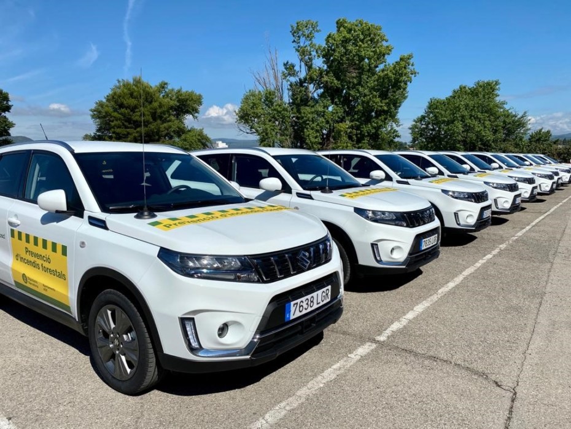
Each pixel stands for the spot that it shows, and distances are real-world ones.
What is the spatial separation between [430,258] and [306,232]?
106 inches

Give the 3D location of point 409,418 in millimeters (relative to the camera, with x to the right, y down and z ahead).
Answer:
(788, 1301, 2723)

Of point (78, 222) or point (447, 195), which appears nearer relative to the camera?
point (78, 222)

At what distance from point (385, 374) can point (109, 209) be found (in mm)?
2426

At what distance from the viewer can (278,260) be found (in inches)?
113

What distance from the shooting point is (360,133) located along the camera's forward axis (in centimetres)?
3728

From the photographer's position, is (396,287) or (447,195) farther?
(447,195)

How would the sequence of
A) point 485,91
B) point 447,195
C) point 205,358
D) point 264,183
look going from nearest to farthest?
point 205,358 → point 264,183 → point 447,195 → point 485,91

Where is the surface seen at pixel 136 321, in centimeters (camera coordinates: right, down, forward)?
(-95, 68, 273)

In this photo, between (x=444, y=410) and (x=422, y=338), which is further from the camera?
(x=422, y=338)

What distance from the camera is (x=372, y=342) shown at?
12.7 ft

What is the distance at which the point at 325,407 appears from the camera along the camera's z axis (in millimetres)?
2844

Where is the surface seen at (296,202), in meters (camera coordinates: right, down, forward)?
(0.15, -0.16, 5.56)

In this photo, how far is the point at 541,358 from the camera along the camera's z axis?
3.57 meters

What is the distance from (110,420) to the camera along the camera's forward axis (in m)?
2.70

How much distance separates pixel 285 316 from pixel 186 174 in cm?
195

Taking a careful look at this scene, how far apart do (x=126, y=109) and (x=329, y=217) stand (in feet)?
155

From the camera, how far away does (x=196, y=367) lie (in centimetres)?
262

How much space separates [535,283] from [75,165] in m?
5.65

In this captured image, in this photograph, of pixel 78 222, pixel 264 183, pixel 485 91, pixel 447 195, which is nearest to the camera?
pixel 78 222

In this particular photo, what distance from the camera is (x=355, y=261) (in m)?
5.06

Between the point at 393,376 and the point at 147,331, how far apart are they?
72.6 inches

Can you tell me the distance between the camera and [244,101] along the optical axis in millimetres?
34469
